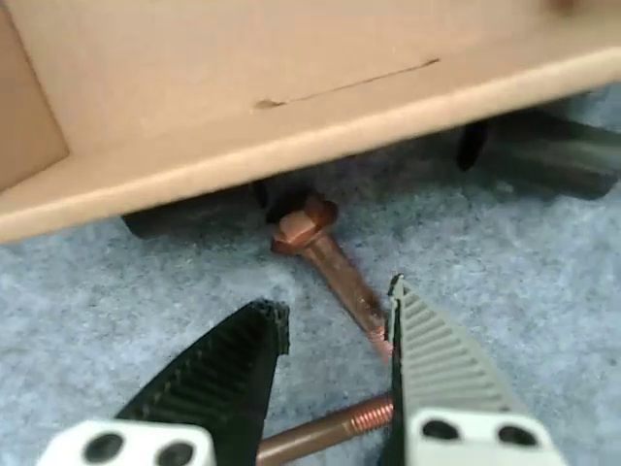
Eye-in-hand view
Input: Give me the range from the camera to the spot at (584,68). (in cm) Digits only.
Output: 6
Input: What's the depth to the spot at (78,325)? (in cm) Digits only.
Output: 14
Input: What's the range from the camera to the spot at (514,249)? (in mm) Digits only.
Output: 128
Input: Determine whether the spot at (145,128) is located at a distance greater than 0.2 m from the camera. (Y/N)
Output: N
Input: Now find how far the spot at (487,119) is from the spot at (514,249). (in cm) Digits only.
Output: 4
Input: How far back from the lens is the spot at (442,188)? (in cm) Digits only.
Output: 12
